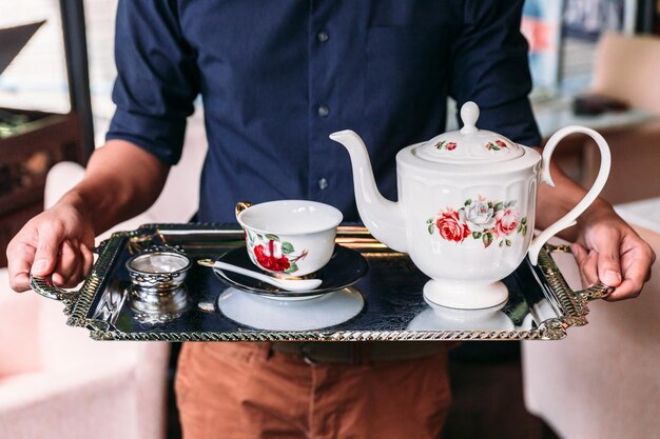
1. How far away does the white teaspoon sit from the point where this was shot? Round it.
approximately 1.2 m
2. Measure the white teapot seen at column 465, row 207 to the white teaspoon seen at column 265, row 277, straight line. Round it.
approximately 0.2 m
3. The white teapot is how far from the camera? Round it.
approximately 1.2 m
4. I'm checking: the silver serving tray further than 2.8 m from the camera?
no
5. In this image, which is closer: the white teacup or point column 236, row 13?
the white teacup
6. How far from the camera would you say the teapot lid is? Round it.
approximately 1.2 m
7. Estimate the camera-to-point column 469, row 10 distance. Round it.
approximately 1.5 m
